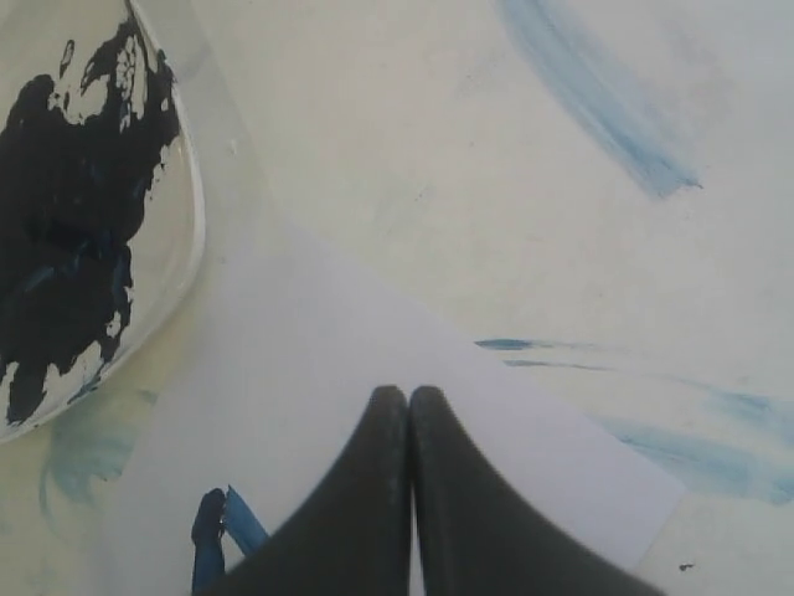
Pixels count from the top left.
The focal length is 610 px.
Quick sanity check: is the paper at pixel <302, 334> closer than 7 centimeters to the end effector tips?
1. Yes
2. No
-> 2
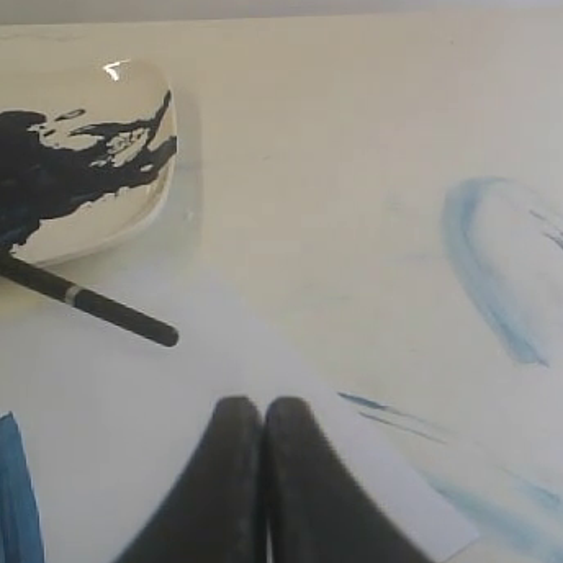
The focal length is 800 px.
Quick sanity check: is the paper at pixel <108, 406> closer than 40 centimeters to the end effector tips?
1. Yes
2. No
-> 1
